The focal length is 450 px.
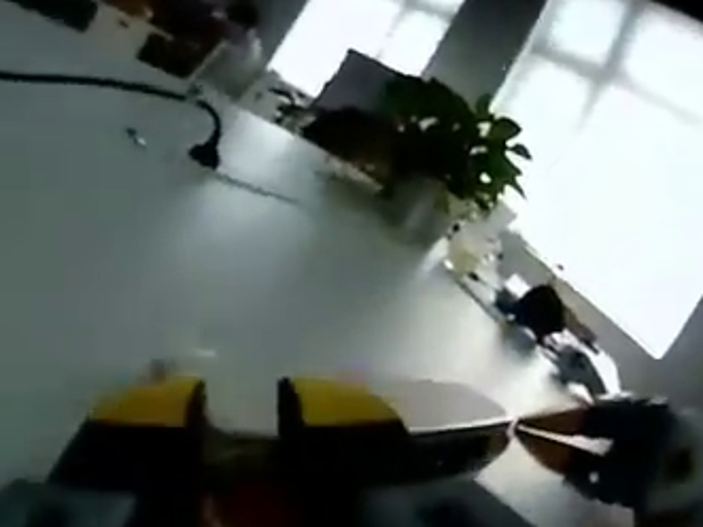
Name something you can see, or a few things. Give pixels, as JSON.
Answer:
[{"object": "wooden case", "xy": [427, 417]}]

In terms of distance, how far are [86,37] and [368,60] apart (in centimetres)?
251.7

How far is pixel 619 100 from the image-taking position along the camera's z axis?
2142mm

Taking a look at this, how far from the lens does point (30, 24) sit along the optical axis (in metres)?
0.520

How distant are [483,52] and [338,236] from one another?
2695 millimetres

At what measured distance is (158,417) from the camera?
0.093 metres

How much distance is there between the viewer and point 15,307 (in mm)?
138

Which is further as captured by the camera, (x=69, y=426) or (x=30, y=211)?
(x=30, y=211)

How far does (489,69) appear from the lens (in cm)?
267.2

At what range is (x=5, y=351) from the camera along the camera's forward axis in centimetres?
12.0

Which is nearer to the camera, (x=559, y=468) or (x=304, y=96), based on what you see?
(x=559, y=468)

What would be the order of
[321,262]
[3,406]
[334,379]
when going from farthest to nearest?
[321,262], [334,379], [3,406]

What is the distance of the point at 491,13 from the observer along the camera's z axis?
2.682 m

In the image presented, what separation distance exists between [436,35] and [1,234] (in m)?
3.374

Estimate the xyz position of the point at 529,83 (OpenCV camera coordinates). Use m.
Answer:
(1.184, -1.050, 2.502)

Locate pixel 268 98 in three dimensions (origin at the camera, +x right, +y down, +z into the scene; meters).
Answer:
(-0.614, -1.258, 3.199)

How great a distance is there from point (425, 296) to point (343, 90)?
8.978 feet

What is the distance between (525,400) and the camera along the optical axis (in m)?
0.471
